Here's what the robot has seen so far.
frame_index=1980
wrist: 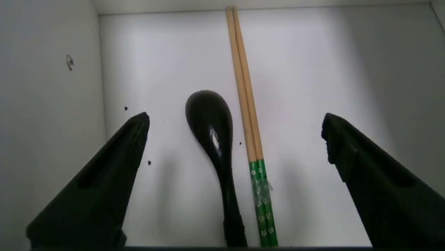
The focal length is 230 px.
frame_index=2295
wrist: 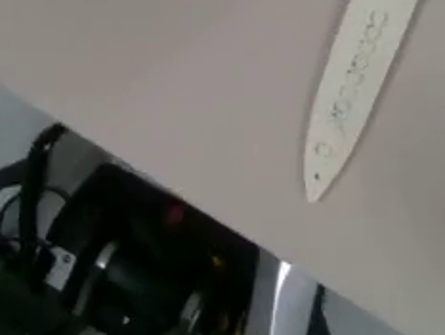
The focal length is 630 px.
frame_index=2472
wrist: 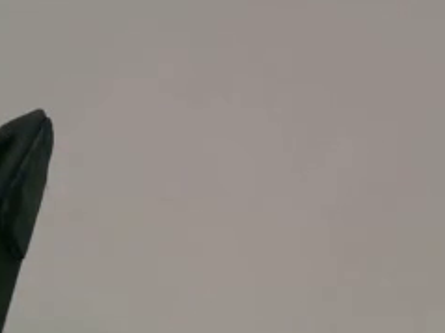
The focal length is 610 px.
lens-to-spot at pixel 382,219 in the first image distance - 80 mm.
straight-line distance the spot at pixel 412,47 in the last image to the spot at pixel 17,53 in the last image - 356 mm.
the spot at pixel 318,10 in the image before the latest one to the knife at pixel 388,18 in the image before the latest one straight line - 30 mm.
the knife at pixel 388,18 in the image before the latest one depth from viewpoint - 263 mm.
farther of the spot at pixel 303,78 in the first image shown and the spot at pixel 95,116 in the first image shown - The spot at pixel 303,78 in the first image shown.
